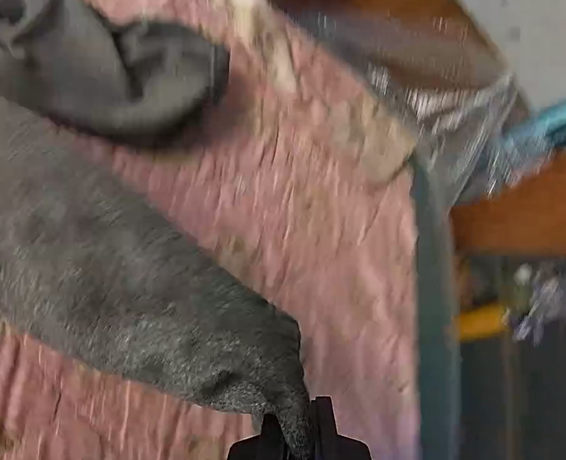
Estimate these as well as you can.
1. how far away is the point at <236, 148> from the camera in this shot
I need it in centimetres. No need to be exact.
Close to 33 cm.
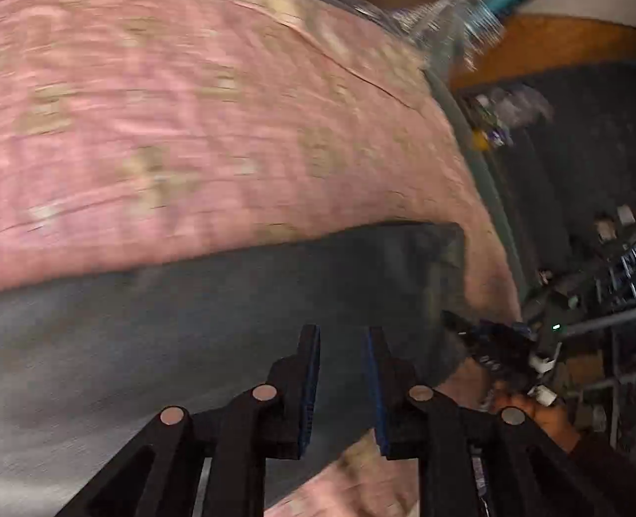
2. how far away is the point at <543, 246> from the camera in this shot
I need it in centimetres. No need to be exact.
Close to 135 cm.
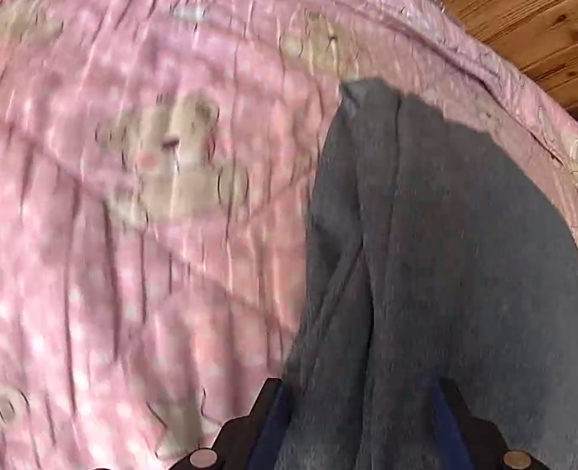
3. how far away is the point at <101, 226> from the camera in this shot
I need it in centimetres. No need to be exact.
Close to 12 cm.
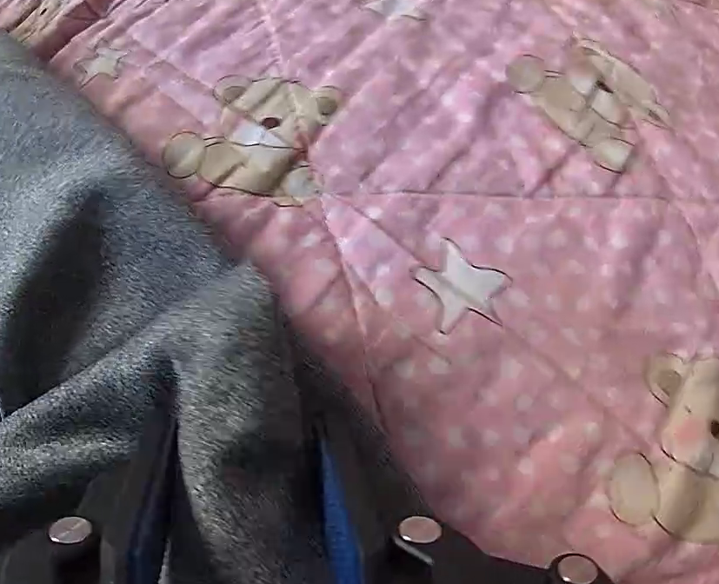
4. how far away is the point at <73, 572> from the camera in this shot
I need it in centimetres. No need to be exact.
Close to 6 cm.
